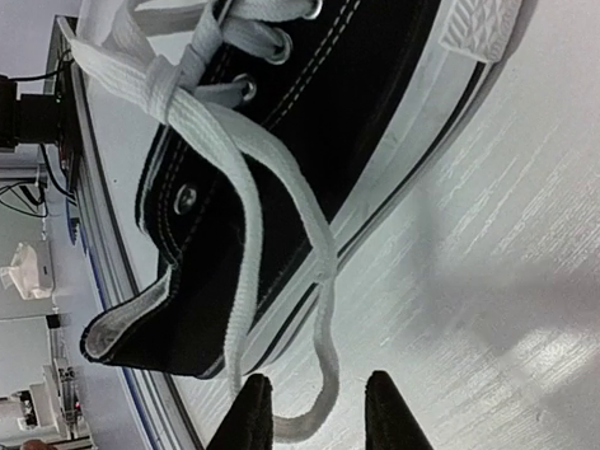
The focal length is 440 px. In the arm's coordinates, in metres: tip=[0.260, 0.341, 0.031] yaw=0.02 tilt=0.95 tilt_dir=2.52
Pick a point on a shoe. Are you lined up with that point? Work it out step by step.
Shoe: pixel (342, 52)
Going straight down, the gripper lands at: (417, 347)
Offset right in the image ≈ 0.002 m
Offset up in the image ≈ 0.077 m
Image right, in the arm's axes = (cos(yaw), sin(yaw)) = (cos(0.02), sin(0.02)) = (1.000, 0.020)
Image up, in the arm's axes = (-sin(yaw), cos(yaw)) = (-0.020, 1.000)
Move = offset right * image right + offset up * image up = 0.002 * (1.000, 0.020) + 0.077 * (-0.020, 1.000) = (0.000, 0.077) m
Goal = tip + move = (0.260, 0.341) + (0.000, 0.077) = (0.260, 0.418) m
Length of the move = sqrt(0.000^2 + 0.077^2) = 0.077 m
Lined up (within 0.02 m)? 0.077 >= 0.02, so no
